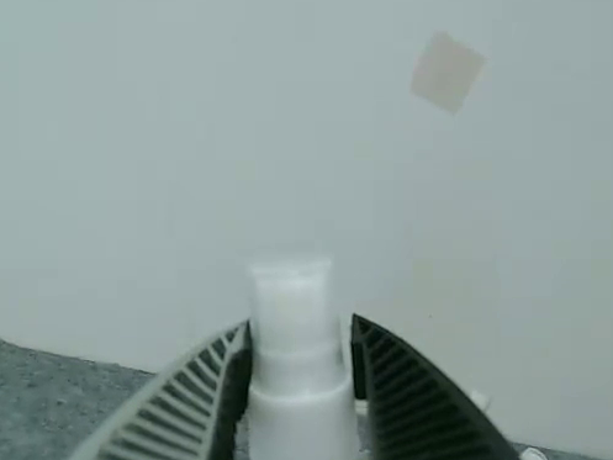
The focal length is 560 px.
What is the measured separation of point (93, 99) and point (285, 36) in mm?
165

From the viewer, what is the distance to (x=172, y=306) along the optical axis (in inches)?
21.26

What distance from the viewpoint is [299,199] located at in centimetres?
51.7

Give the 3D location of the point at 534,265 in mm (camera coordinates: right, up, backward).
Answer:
(234, -37, -562)

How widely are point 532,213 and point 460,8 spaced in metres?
0.21

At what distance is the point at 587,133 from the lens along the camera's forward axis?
0.51 meters

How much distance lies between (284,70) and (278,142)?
6.1cm

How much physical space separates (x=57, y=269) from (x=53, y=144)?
11.3 cm

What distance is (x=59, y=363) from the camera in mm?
450

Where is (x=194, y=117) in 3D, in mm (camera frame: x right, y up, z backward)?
(-95, 95, -481)

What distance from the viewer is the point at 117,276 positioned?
52.5cm

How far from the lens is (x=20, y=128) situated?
0.47m

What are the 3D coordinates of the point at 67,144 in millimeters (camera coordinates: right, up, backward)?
(-200, 71, -481)

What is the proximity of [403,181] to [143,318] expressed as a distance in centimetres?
28.0

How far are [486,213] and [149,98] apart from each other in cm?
32.6

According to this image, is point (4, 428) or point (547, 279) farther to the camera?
point (547, 279)

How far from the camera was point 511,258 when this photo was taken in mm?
557

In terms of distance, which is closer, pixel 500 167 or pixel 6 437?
pixel 6 437

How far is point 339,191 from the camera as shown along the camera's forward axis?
51.7cm

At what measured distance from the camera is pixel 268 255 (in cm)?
53.5

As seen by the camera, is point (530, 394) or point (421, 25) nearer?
point (421, 25)
